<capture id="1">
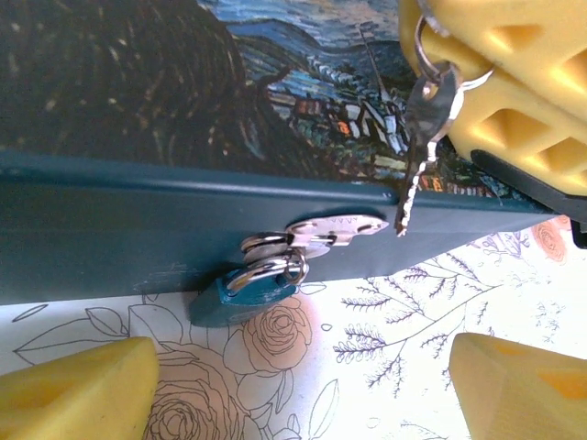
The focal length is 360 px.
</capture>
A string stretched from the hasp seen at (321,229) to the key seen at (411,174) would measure 0.8 in.
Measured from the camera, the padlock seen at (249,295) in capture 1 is 3.7 in away.
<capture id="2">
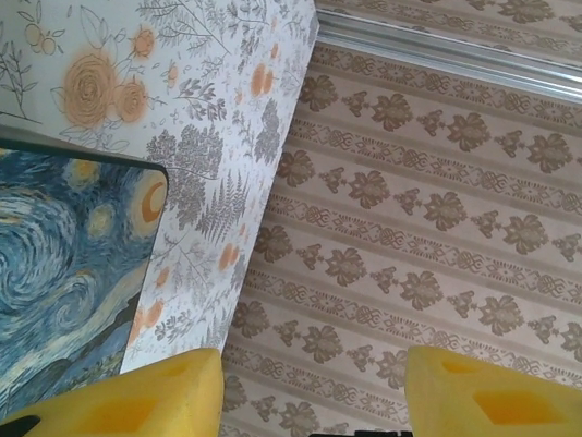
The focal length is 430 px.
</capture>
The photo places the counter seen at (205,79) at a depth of 14.8 in.
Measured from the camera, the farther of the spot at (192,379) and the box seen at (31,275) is the box seen at (31,275).
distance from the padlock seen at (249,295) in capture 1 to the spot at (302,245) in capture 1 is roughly 0.9 in
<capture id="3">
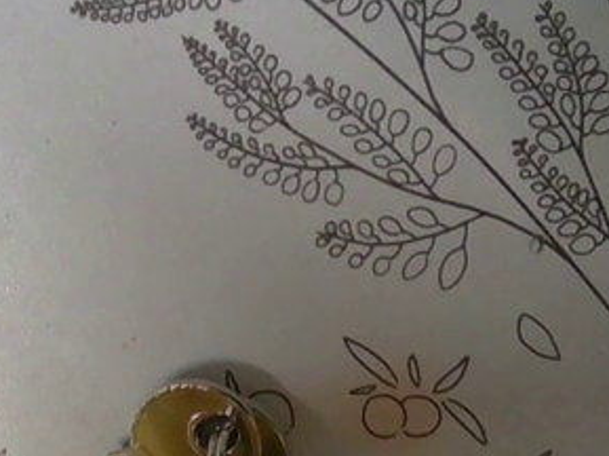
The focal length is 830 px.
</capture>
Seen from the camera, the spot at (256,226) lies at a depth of 3.5 in.
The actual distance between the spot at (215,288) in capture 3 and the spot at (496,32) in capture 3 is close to 1.6 in.
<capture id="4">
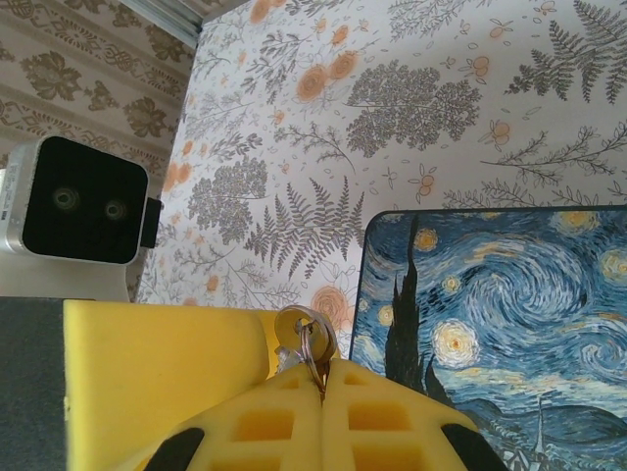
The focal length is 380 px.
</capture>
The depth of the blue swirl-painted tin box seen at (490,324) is 7.0 in.
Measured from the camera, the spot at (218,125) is 20.2 in away.
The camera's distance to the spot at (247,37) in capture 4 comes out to 20.1 in.
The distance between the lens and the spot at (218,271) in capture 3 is 3.5 in.
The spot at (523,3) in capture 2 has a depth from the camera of 21.2 in.
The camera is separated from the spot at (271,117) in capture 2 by 23.7 in.
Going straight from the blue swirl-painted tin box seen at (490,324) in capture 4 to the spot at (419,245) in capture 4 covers 2.1 in.
